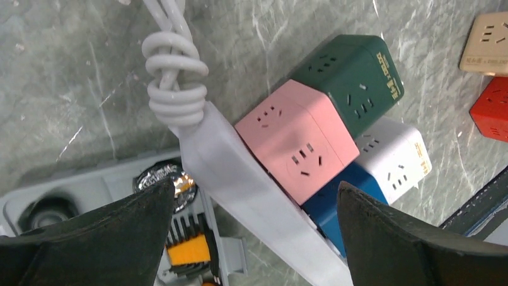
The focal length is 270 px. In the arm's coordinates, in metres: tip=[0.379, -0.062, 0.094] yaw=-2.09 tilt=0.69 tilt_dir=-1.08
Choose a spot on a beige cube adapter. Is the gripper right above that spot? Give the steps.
Beige cube adapter: at (498, 55)
Going straight down, the gripper lands at: (252, 182)
Offset right in the image ≈ 0.280 m
Offset up in the image ≈ 0.075 m
Image right, in the arm's axes = (cos(yaw), sin(yaw)) = (cos(-2.09), sin(-2.09)) = (-0.496, -0.868)
Image up, in the arm's axes = (-sin(yaw), cos(yaw)) = (0.868, -0.496)
Move = offset right × image right + offset up × image up = 0.280 × (-0.496, -0.868) + 0.075 × (0.868, -0.496) = (-0.074, -0.280) m
New position = tip + move = (0.379, -0.062) + (-0.074, -0.280) = (0.305, -0.342) m
Distance to move = √((-0.074)² + (-0.280)²) = 0.290 m
Lined up (within 0.02 m)? 0.290 ≥ 0.02, so no
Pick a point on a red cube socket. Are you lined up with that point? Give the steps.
Red cube socket: at (502, 112)
Going straight down, the gripper lands at: (252, 182)
Offset right in the image ≈ 0.331 m
Offset up in the image ≈ 0.013 m
Image right, in the arm's axes = (cos(yaw), sin(yaw)) = (cos(-2.09), sin(-2.09)) = (-0.496, -0.868)
Image up, in the arm's axes = (-sin(yaw), cos(yaw)) = (0.868, -0.496)
Move = offset right × image right + offset up × image up = 0.331 × (-0.496, -0.868) + 0.013 × (0.868, -0.496) = (-0.153, -0.294) m
New position = tip + move = (0.379, -0.062) + (-0.153, -0.294) = (0.226, -0.356) m
Distance to move = √((-0.153)² + (-0.294)²) = 0.331 m
Lined up (within 0.02 m)? 0.331 ≥ 0.02, so no
